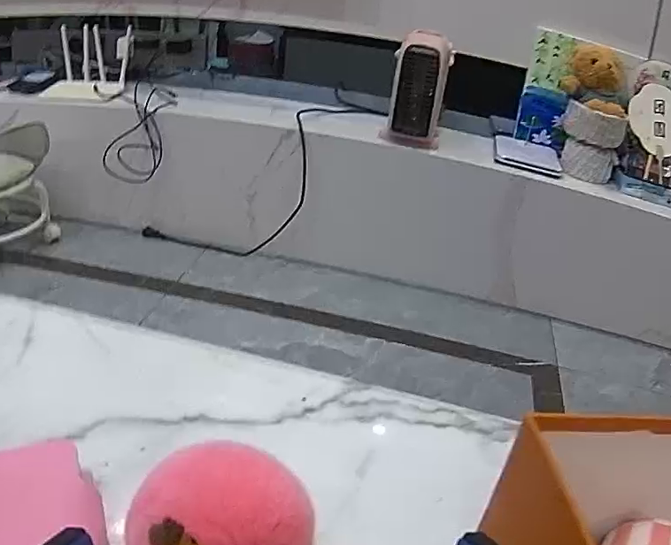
**is the spot at 19,495 closer than 0.13 m to the camera
(A) Yes (B) No**
B

**Kindly provide the distance between the spot at 19,495 and the spot at 444,148.
(A) 1.9 m (B) 1.2 m (C) 2.8 m**
B

**Can you measure the spot at 256,24 to the spot at 250,59? Round it.**
0.1 m

**Where along the depth axis is the spot at 250,59, counting from the camera?
(A) 1.0 m (B) 1.6 m**
B

**Distance from camera: which is greater, the spot at 444,148 or the spot at 84,387?
(A) the spot at 84,387 (B) the spot at 444,148**
B

**Find the distance between the spot at 325,3 and the camera.
(A) 1.0 m (B) 1.5 m**
B

**Estimate the camera's range to the spot at 255,228.
(A) 0.7 m (B) 1.5 m**
B

